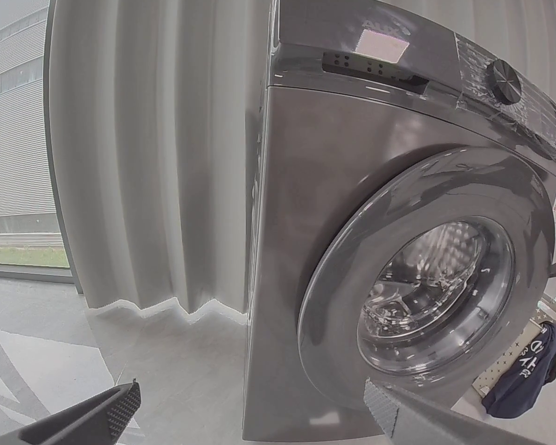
farther from viewpoint the point at 211,303 vs the point at 174,173 ... the point at 211,303
the point at 378,58 distance from viewpoint ... 22.1 cm
range to the point at 431,351 ... 40.2 cm
depth offset the point at 246,239 relative to the point at 247,402 ... 42.2 cm
the point at 120,215 depth ... 74.1 cm
the point at 120,215 to the point at 174,173 straight line ... 25.3 cm
